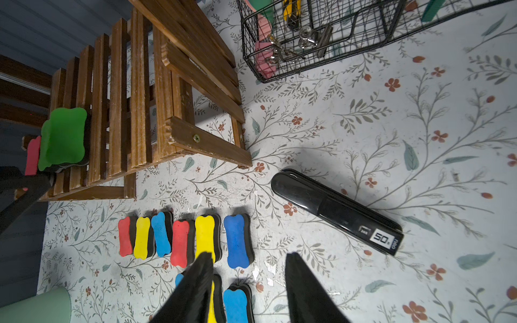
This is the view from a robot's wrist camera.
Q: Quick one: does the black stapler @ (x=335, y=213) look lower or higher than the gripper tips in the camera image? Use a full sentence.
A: The black stapler @ (x=335, y=213) is higher in the camera image.
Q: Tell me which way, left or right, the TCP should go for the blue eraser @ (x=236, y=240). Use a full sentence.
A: With respect to the fingers, the blue eraser @ (x=236, y=240) is located on the left.
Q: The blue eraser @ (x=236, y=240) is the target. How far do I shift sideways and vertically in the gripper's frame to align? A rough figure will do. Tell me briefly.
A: Go 2 cm left and 14 cm down.
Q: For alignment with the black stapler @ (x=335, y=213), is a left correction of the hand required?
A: No.
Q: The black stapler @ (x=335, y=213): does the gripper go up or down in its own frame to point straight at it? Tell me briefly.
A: You'd move down.
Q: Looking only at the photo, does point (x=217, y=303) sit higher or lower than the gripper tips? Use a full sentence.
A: Point (x=217, y=303) is lower in the photo.
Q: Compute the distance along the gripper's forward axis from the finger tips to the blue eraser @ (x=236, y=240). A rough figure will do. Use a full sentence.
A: The axial distance from the jaws to the blue eraser @ (x=236, y=240) is 13 cm.
